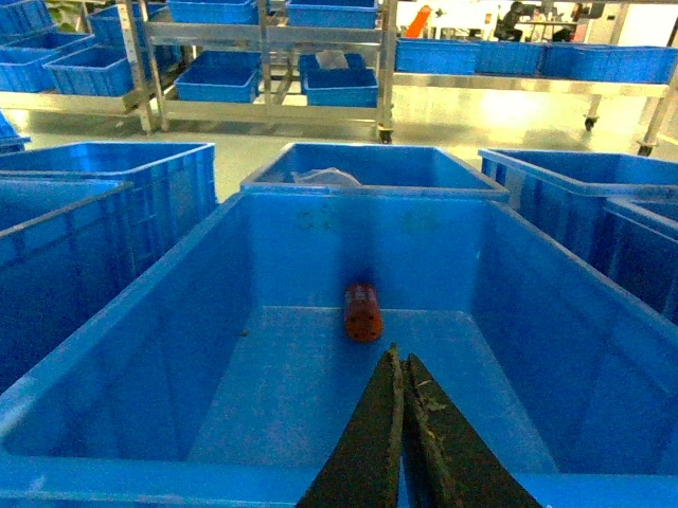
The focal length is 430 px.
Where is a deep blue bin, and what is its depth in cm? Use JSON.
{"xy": [173, 196], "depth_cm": 75.5}
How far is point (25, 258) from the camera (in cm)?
37.6
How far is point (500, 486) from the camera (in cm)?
6.4
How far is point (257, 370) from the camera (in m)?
0.45
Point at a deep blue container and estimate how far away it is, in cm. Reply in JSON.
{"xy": [415, 171], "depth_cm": 97.2}
